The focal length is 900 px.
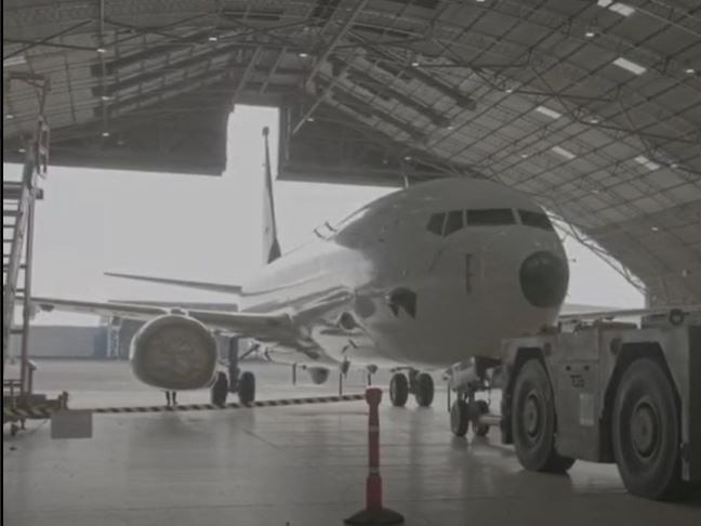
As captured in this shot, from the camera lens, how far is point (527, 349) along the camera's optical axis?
344 inches

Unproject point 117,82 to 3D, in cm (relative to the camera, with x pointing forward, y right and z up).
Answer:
(2998, -780, 603)

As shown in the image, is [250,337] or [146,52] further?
[146,52]

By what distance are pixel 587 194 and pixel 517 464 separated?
3114cm

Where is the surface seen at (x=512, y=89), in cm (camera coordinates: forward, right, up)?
(2945, 531, 571)

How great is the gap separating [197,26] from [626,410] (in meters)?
22.3

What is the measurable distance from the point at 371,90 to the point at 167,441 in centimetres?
2482

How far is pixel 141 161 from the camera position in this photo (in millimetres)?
36938

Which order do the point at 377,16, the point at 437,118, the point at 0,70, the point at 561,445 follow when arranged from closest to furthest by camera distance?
the point at 0,70 < the point at 561,445 < the point at 377,16 < the point at 437,118

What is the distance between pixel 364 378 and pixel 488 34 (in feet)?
73.7

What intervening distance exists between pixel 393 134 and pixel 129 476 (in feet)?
103

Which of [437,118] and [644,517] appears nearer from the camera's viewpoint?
[644,517]

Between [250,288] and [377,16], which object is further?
[377,16]

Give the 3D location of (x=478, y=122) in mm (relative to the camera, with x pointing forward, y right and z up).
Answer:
(34219, 4894, 5349)

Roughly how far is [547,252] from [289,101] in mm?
27384

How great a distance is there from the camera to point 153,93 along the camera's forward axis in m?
33.1

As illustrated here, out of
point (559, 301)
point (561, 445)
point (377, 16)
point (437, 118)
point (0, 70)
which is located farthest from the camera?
point (437, 118)

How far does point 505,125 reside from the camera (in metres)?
33.5

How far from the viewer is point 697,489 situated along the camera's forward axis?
6.45 metres

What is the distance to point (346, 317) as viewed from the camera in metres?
13.7

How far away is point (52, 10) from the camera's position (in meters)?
22.4

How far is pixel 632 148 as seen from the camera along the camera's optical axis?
106 feet

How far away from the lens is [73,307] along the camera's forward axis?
19031mm
